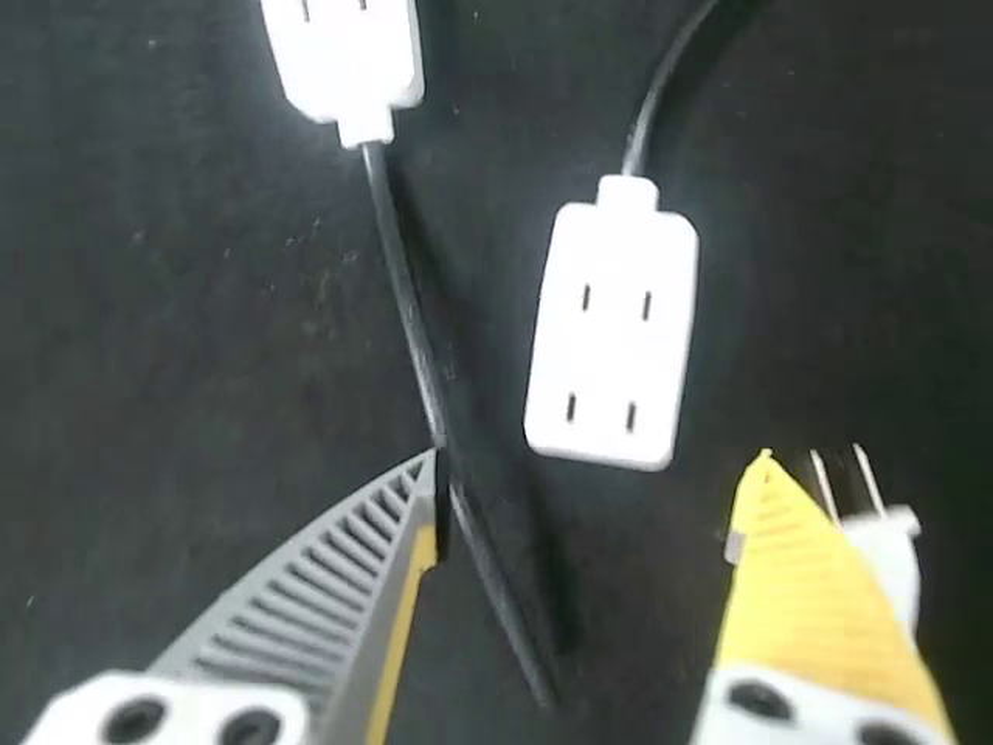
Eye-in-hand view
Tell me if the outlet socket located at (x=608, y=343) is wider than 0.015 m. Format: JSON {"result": true}
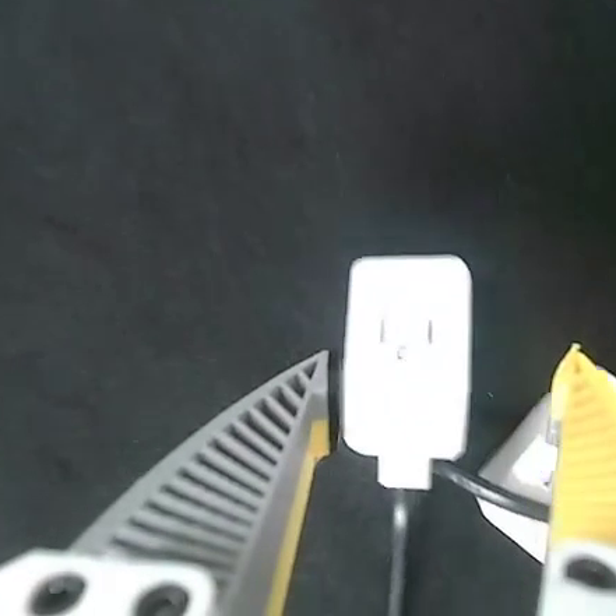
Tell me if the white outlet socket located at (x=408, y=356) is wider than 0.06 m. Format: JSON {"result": false}
